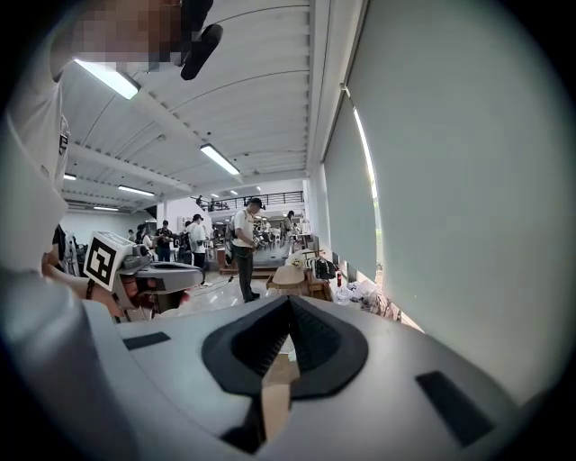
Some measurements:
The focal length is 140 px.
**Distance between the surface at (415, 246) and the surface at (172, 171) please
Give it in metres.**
Roughly 4.63 m.

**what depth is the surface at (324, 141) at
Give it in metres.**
Roughly 2.02 m.

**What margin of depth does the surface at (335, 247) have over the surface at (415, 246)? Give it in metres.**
Roughly 1.77 m.

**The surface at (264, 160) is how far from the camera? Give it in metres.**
Roughly 3.14 m.

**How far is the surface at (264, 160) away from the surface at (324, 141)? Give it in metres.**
Roughly 1.66 m.

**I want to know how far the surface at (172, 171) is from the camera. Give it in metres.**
Roughly 2.77 m.

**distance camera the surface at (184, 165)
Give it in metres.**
Roughly 2.65 m.

